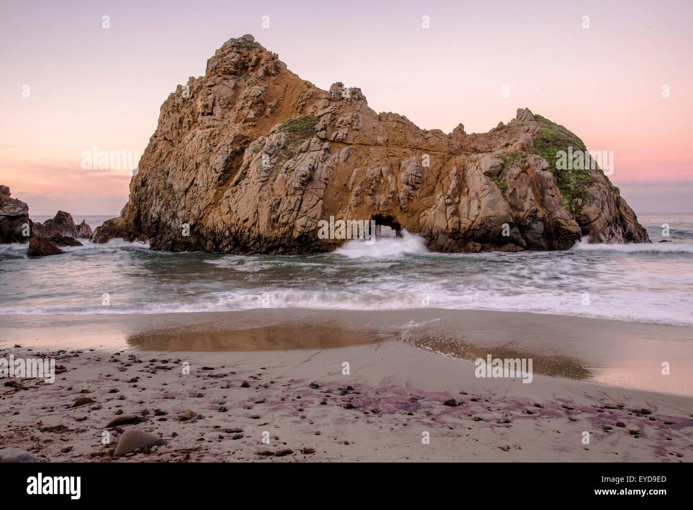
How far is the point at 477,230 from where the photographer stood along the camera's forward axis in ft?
68.4

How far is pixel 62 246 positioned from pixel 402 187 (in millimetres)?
25117

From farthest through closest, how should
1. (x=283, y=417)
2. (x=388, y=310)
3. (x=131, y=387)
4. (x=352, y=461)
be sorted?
(x=388, y=310) → (x=131, y=387) → (x=283, y=417) → (x=352, y=461)

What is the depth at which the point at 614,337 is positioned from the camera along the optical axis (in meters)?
7.32

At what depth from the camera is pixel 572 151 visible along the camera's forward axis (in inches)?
967

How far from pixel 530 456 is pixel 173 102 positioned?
110ft

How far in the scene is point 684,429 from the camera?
3.76 meters

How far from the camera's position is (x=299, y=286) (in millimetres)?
12969

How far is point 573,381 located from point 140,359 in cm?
642

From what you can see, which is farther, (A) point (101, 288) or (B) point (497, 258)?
(B) point (497, 258)

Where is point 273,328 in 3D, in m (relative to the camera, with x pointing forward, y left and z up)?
(8.55, 1.61, -1.61)

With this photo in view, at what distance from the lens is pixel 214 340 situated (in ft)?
24.8

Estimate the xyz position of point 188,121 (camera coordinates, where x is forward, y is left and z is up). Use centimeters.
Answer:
(2838, 1155, 981)

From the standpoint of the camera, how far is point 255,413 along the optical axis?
153 inches

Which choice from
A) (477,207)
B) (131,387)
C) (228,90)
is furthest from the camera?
(228,90)

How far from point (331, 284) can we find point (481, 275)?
18.3ft

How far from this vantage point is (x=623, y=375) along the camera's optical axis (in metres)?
5.41

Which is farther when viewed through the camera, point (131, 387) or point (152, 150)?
point (152, 150)

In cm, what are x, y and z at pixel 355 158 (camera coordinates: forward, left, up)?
(2284, -52, 570)

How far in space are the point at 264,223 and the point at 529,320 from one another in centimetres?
1596

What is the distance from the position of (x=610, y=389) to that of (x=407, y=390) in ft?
8.38

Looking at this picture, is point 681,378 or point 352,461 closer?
point 352,461

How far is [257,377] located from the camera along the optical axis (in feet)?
17.4
